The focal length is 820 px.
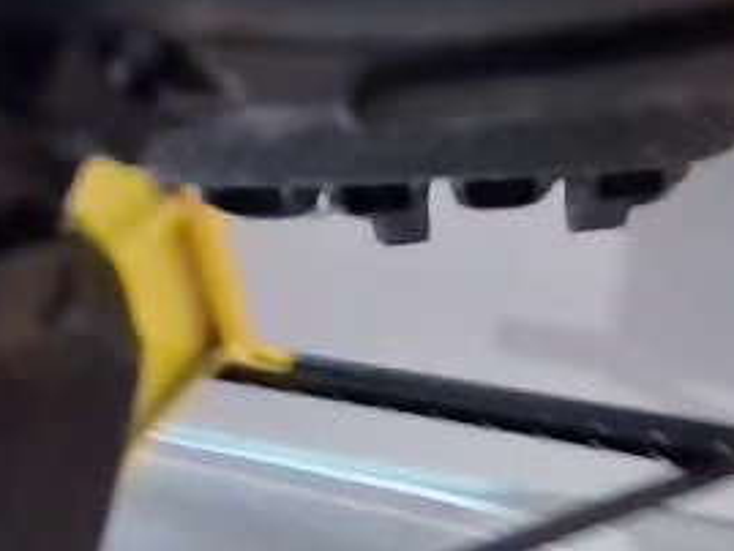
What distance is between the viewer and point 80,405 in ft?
0.197

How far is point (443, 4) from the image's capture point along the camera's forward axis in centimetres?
4.9

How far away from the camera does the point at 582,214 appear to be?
10.8cm

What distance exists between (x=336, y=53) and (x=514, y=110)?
0.046ft

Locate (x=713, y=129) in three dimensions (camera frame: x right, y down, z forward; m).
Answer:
(0.028, -0.012, 0.069)

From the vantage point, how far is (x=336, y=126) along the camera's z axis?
63 mm

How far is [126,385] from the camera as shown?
6.4 centimetres

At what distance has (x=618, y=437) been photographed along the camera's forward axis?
800mm

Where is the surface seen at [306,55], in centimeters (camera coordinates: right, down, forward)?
(-0.4, -1.4, 5.4)

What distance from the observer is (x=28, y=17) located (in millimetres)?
51

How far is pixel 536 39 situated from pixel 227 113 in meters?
0.022

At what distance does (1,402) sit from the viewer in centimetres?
5.4

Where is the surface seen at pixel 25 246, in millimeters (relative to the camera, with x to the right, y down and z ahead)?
(-22, -2, 54)

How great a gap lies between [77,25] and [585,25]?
3.0cm

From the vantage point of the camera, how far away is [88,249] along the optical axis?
2.34 inches
